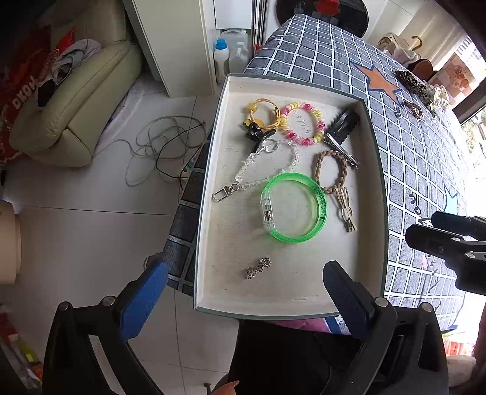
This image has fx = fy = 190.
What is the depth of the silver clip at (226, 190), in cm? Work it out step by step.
Real size ≈ 3.4 cm
Endpoints: (213, 199), (238, 183)
Size in the image = sqrt((238 - 213)^2 + (199 - 183)^2) = 30 px
Depth = focal length * real size / size in the image = 190 * 3.4 / 30 = 21.5 cm
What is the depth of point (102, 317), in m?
0.05
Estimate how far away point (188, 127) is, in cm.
85.9
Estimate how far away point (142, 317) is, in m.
0.07
